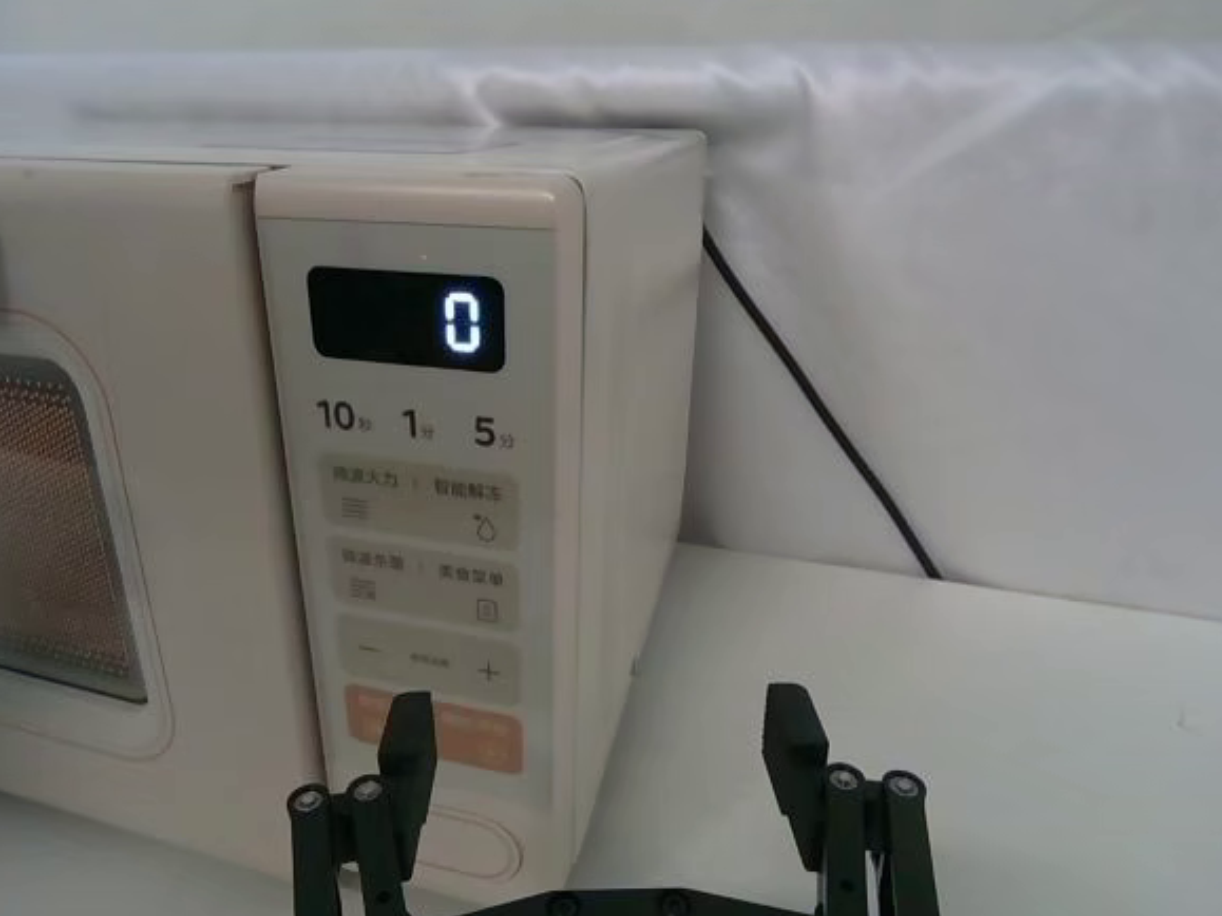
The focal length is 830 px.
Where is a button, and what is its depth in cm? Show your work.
Pixel: (427, 659)
Edges: (338, 640), (518, 677)
Span in the image = √((518 - 338)² + (677 - 640)²) = 184 px
Physical span ≈ 5.8 cm
Distance from the camera = focal length × physical span / span in the image = 830 × 5.8 / 184 = 26.2 cm
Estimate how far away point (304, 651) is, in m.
0.262
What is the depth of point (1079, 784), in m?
0.358
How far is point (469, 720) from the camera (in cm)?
25.1
